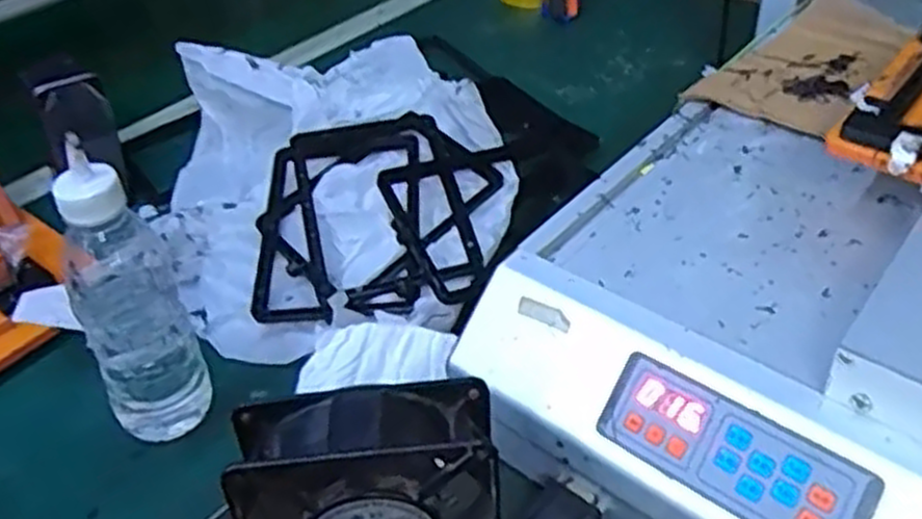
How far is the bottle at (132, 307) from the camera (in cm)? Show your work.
Edges: (69, 132), (176, 440)
True span ≈ 19.3 cm
Apparent span = sqrt((176 - 69)^2 + (440 - 132)^2) = 326 px
Focal length ≈ 830 px
Depth = focal length * true span / apparent span = 830 * 19.3 / 326 = 49.1 cm
